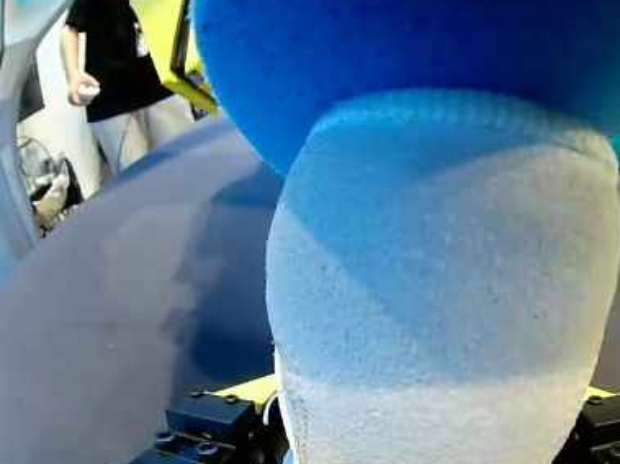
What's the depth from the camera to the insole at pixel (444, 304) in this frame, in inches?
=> 1.8 in
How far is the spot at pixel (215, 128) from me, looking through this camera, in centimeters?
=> 55.4 cm
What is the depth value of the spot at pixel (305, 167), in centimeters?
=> 5.8 cm
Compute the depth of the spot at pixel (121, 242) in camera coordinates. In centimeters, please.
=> 27.8 cm
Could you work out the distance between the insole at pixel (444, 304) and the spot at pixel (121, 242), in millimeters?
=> 301 mm
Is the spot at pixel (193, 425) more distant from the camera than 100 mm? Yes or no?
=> no
